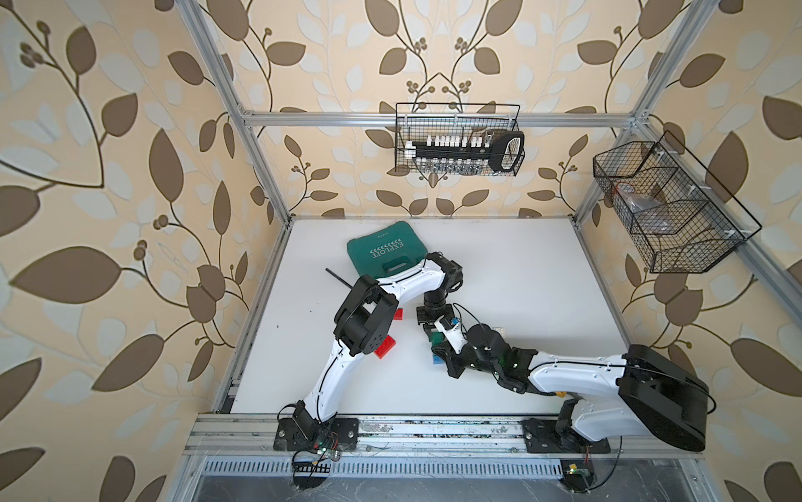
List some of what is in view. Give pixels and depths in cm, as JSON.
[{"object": "black allen key", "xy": [348, 285], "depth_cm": 103.5}]
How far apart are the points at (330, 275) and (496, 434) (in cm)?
68.6
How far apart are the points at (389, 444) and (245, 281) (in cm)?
65.8
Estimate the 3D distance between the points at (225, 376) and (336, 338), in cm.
53.1
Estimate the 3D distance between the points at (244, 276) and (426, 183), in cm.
69.7
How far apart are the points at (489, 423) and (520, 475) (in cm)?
12.0
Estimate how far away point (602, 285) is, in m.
1.081
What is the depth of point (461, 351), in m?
0.737
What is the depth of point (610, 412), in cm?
54.4
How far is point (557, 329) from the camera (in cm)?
93.3
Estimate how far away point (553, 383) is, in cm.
57.4
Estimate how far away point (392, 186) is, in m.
1.140
